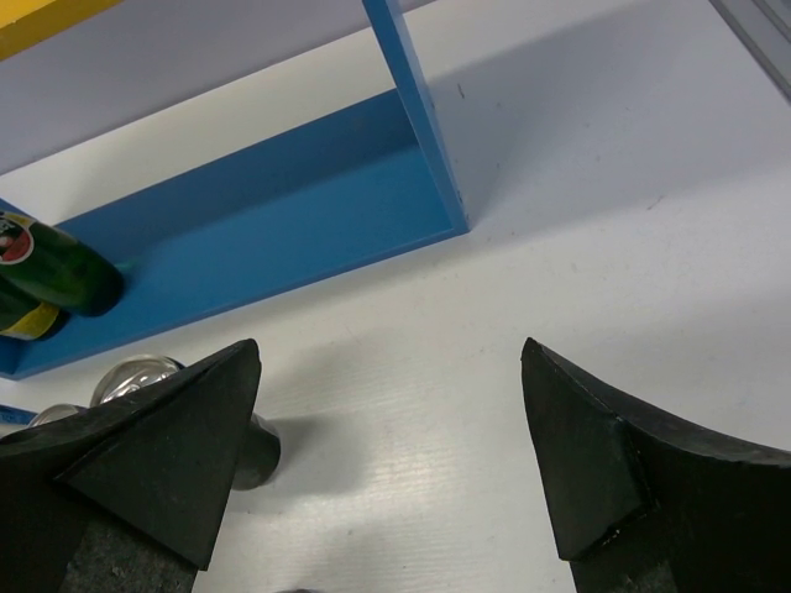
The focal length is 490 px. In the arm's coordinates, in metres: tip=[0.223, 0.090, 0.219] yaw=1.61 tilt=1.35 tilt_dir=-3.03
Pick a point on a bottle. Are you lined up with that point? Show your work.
Bottle: at (45, 262)
Where the gripper would land, going straight down: (500, 454)
Offset right in the picture ~ -0.380 m
Offset up in the picture ~ 0.168 m
Picture right, in the arm's axes = (cos(yaw), sin(yaw)) = (cos(1.61), sin(1.61)) = (-0.039, 0.999)
Picture up, in the arm's axes = (-sin(yaw), cos(yaw)) = (-0.999, -0.039)
Move = offset right * picture right + offset up * picture up = -0.380 * (-0.039, 0.999) + 0.168 * (-0.999, -0.039) = (-0.153, -0.386) m
Target = tip + move = (0.223, 0.090) + (-0.153, -0.386) = (0.070, -0.296) m
Length of the move = sqrt((-0.153)**2 + (-0.386)**2) = 0.415 m
Lined up (within 0.02 m)? 0.415 >= 0.02, so no
